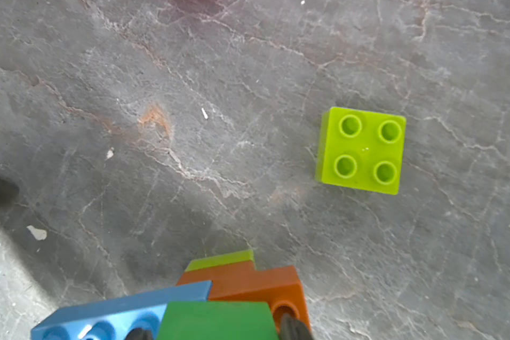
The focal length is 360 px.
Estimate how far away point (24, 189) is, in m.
0.190
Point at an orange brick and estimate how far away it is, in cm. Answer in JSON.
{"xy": [239, 282], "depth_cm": 12.8}
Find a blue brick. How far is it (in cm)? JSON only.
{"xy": [79, 337], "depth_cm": 12.2}
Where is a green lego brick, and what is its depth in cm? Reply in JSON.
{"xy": [360, 137], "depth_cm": 15.4}
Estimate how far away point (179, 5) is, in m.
0.187
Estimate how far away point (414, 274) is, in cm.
16.6
